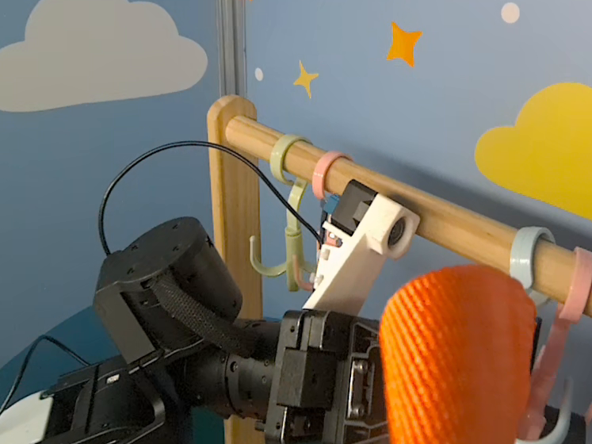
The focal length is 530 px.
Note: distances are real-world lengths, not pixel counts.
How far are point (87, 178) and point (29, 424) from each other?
556mm

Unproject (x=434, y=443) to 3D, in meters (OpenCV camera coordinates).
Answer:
(0.021, 0.030, 0.078)

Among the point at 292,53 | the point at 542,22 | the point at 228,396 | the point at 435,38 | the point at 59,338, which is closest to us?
the point at 228,396

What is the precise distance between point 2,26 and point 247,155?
1.431 feet

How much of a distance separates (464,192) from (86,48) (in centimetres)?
57.3

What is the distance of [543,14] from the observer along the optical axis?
0.505m

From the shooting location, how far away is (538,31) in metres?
0.514

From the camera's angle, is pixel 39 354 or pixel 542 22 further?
pixel 39 354

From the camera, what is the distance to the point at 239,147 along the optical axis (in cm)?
52.1

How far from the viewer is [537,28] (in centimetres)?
51.2

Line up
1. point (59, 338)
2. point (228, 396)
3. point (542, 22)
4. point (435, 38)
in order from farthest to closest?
1. point (59, 338)
2. point (435, 38)
3. point (542, 22)
4. point (228, 396)

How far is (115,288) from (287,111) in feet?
1.832

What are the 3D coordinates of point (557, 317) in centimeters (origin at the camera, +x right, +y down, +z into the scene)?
(15.5, 5.2, 29.6)

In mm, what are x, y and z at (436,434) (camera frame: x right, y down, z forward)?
(21, 29, 78)

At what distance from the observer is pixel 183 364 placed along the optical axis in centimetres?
38.0

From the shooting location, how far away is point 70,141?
85.1cm

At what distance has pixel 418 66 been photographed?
64.5 centimetres

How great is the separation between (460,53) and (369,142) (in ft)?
0.623

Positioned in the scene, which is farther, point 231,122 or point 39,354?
point 39,354

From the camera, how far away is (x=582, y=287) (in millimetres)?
281

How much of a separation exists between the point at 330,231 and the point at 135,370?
0.492ft

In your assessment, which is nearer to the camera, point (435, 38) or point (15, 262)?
point (435, 38)

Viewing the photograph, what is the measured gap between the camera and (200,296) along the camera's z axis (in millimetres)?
364
